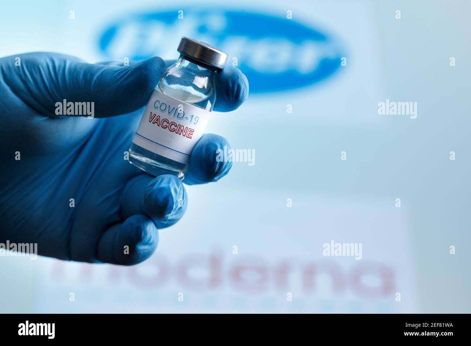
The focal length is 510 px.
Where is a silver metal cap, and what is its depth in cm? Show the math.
Pixel: (202, 52)
Opposite edges: (180, 43), (225, 62)
Apparent size = √((225 − 180)² + (62 − 43)²) = 49 px
Physical size ≈ 2.0 cm
Distance = focal length × physical size ÷ apparent size = 510 × 2.0 ÷ 49 = 20.8 cm
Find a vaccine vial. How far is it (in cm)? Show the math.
Pixel: (177, 110)
Opposite edges: (151, 173), (207, 45)
Apparent size = √((207 − 151)² + (173 − 45)²) = 140 px
Physical size ≈ 5.8 cm
Distance = focal length × physical size ÷ apparent size = 510 × 5.8 ÷ 140 = 21.1 cm
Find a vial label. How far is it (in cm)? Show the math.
Pixel: (171, 127)
Opposite edges: (139, 125), (204, 130)
Apparent size = √((204 − 139)² + (130 − 125)²) = 65 px
Physical size ≈ 2.7 cm
Distance = focal length × physical size ÷ apparent size = 510 × 2.7 ÷ 65 = 21.2 cm
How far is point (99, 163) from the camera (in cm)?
28.8
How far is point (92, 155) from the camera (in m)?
0.291
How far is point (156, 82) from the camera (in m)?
0.231
